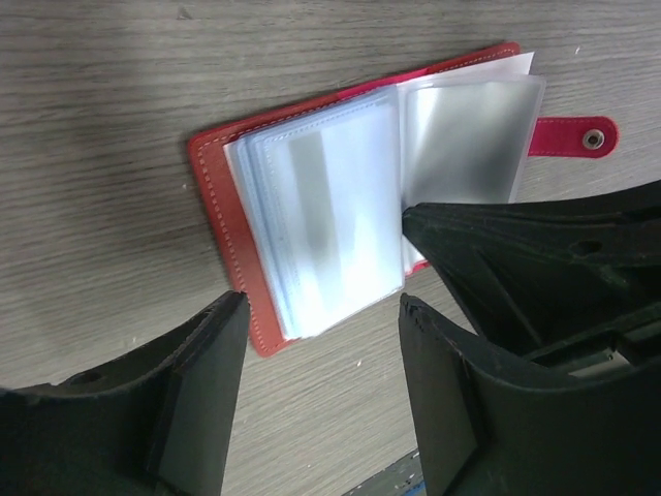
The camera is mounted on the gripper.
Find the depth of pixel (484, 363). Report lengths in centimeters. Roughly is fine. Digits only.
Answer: 8
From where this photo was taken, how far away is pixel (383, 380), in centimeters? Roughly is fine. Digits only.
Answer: 26
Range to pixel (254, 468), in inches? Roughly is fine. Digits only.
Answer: 9
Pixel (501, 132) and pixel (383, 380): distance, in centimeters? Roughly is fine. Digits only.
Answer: 16
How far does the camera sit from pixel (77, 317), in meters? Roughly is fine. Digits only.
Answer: 0.14
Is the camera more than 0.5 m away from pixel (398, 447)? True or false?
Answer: false
